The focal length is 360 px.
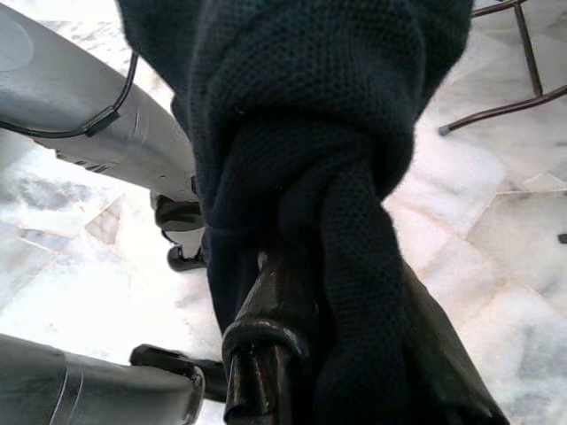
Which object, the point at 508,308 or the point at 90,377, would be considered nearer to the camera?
the point at 90,377

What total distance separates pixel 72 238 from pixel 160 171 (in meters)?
0.697

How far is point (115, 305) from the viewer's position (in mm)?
808

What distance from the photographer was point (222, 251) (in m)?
0.091

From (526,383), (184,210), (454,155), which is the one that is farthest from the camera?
(454,155)

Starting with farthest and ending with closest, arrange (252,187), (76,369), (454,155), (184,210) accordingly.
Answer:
1. (454,155)
2. (184,210)
3. (76,369)
4. (252,187)

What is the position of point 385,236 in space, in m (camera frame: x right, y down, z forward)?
(0.016, 0.004, 0.056)

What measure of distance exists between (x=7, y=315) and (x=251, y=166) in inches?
40.11

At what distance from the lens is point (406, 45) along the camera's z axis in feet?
0.191

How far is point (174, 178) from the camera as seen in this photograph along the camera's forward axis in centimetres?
37.0

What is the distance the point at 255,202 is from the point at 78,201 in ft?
3.404

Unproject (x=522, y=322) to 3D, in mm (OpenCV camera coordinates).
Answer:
(494, 237, 741)

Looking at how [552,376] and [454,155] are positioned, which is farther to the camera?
[454,155]

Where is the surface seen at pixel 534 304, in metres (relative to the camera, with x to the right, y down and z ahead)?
(0.530, 0.202, 0.756)

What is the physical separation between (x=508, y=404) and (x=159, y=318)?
2.366 feet

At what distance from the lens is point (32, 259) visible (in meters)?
0.881

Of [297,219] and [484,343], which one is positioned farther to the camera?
[484,343]

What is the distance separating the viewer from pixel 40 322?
804 millimetres

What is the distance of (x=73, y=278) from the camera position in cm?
84.8

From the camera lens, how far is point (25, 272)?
0.866 metres

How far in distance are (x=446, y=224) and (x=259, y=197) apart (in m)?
0.886

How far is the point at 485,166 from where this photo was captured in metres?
0.919

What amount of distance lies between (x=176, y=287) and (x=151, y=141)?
0.566 m
